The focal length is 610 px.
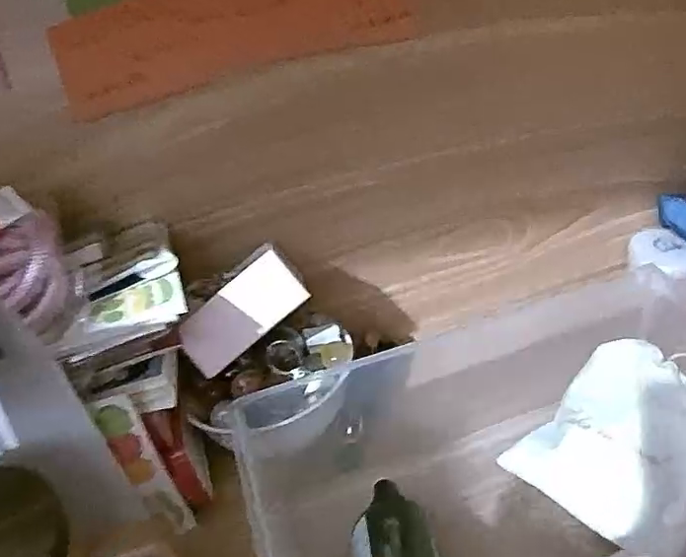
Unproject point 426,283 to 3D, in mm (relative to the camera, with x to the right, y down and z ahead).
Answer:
(60, 3, 436)

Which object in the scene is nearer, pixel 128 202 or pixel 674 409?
pixel 674 409

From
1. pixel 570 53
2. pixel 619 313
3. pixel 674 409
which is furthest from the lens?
pixel 570 53

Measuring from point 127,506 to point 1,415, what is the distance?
11.8 cm

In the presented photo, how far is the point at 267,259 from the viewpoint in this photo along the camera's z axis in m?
0.32

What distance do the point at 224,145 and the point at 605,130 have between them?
276 mm

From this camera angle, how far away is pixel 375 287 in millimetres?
425

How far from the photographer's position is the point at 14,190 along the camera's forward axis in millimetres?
293

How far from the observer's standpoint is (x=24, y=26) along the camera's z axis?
28.7 cm

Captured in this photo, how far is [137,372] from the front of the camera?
29.0 centimetres

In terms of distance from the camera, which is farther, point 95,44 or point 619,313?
point 619,313

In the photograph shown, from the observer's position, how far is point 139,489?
0.942 feet

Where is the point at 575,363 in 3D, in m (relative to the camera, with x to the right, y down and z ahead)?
(0.144, 0.049, 0.353)

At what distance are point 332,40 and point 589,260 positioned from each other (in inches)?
10.67

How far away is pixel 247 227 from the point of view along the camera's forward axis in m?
0.38

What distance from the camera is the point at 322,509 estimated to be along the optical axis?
32.2 centimetres

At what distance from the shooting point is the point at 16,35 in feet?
0.94

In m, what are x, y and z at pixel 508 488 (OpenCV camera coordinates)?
(0.091, 0.113, 0.309)

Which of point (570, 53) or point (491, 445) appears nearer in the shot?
point (491, 445)

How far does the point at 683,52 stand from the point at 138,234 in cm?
42.1

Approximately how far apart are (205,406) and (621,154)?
357 millimetres

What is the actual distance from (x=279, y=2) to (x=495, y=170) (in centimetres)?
18.7

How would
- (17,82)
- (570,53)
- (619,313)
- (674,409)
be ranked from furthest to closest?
(570,53), (619,313), (17,82), (674,409)
